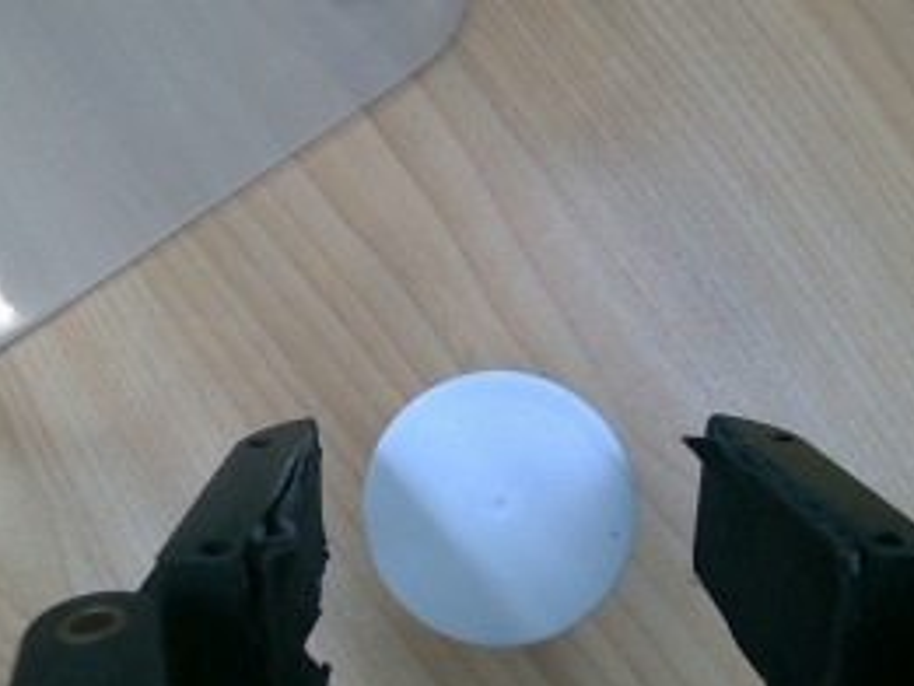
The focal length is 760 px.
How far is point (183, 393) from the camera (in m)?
0.162
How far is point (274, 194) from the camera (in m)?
0.167
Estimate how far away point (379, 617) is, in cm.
15.8
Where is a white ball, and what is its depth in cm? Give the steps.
Pixel: (495, 502)
Edges: (403, 412), (596, 605)
Size in the image = √((596 - 403)² + (605 - 412)²) = 273 px
Physical size ≈ 3.9 cm
Depth = focal length · physical size / size in the image = 760 · 3.9 / 273 = 10.9 cm
